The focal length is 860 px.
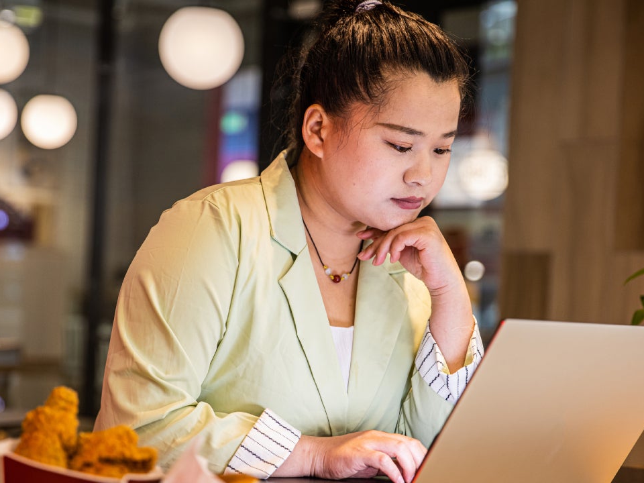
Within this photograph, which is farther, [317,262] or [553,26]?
[553,26]

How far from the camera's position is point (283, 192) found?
4.64 ft

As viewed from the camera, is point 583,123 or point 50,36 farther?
point 50,36

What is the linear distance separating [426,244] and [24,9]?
4285 mm

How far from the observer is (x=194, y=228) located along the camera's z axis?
1.26m

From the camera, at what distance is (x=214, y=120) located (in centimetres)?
526

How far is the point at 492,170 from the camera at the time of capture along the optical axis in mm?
3725

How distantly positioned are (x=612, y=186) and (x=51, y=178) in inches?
135

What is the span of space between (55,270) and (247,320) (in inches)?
160

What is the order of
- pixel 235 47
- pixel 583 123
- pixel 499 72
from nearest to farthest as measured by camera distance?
pixel 583 123 → pixel 499 72 → pixel 235 47

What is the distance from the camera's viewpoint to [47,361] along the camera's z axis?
509 centimetres

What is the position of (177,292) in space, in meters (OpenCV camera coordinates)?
(-0.20, 0.07, 1.19)

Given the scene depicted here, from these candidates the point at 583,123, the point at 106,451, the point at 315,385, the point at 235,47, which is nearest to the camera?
the point at 106,451

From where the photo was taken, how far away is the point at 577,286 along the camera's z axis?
2.90 meters

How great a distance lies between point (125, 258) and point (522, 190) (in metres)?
2.91

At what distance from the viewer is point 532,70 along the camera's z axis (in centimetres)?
309

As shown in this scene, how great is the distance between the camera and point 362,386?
54.2 inches

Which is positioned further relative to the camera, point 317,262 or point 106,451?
point 317,262

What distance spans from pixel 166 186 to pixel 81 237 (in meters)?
0.60

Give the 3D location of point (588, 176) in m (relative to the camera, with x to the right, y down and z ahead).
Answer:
(0.89, -0.22, 2.90)

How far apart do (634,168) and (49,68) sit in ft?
11.6

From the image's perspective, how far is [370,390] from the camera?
4.54ft

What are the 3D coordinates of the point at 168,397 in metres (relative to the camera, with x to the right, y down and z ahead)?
(-0.20, 0.21, 1.13)
